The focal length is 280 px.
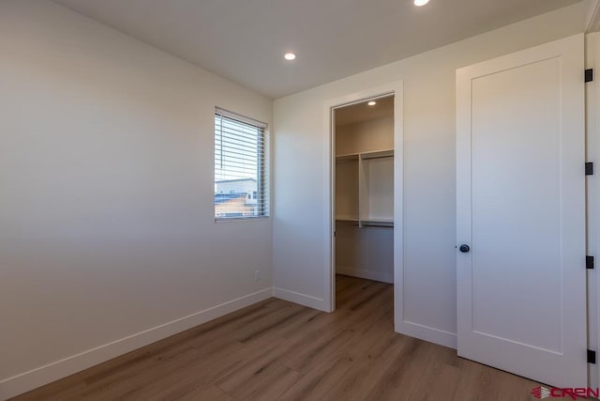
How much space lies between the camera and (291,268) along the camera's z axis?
3.70 m

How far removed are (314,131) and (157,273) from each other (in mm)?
2338

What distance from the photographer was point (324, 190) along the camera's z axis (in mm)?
3354

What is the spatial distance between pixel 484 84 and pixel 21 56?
3393mm

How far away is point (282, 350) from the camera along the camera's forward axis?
2443 mm

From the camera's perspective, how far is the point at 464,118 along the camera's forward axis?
2.29 meters

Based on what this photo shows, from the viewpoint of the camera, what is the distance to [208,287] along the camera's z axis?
307 centimetres

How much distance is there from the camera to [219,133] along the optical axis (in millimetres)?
3264

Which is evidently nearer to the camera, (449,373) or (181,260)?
(449,373)

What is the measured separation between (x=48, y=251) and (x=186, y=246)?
3.55 ft

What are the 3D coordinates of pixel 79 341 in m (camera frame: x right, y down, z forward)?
(-1.71, 1.09, 2.13)

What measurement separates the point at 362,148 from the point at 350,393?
3861 mm

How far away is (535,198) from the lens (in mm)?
1994

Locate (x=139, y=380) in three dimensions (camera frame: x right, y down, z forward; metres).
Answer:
(-1.18, 1.32, 2.03)

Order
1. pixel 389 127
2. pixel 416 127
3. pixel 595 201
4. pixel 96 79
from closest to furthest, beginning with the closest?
1. pixel 595 201
2. pixel 96 79
3. pixel 416 127
4. pixel 389 127

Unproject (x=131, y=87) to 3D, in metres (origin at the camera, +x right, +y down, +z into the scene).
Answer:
(-1.50, -1.00, 2.46)

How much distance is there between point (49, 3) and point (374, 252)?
15.6ft

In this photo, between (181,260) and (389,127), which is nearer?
(181,260)

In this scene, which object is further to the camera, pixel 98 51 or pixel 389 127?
pixel 389 127

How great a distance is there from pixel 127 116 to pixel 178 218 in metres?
1.03

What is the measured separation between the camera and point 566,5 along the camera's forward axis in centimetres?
201

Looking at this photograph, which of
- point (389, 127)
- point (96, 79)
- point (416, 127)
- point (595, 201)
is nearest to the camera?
point (595, 201)

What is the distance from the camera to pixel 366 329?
286 centimetres
